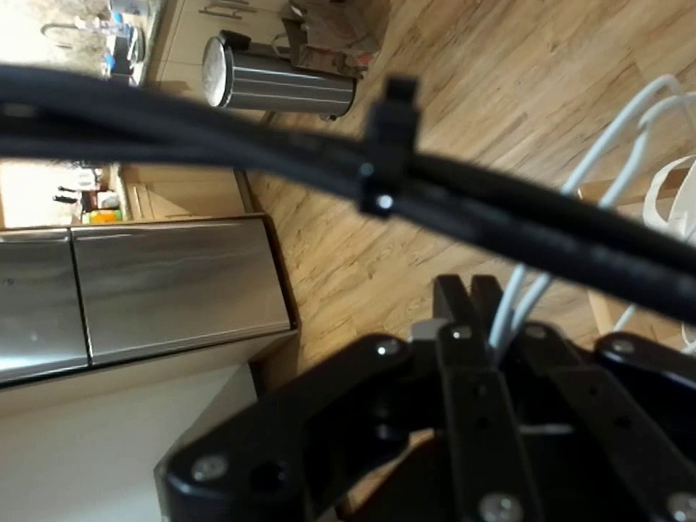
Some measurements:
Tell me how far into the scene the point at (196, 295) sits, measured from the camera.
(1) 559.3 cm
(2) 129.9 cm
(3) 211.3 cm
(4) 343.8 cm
4
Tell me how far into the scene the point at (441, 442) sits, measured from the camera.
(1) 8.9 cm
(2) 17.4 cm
1
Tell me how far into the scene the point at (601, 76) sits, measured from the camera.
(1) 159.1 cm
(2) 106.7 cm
1
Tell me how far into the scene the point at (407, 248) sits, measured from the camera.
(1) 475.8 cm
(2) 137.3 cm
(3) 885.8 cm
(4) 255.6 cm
4
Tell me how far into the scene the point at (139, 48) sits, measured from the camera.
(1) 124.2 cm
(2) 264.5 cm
2
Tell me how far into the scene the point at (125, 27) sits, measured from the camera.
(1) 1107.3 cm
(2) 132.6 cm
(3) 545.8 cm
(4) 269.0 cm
4
